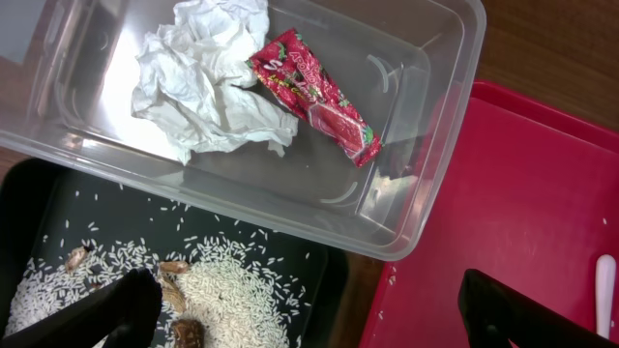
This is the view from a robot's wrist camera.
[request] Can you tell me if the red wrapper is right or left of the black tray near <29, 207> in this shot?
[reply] right
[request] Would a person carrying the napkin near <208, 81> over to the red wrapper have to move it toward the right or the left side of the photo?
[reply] right
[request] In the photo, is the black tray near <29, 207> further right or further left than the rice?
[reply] left
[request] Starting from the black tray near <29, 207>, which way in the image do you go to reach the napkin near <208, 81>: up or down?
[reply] up
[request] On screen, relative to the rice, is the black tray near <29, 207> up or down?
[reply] up
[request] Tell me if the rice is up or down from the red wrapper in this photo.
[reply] down
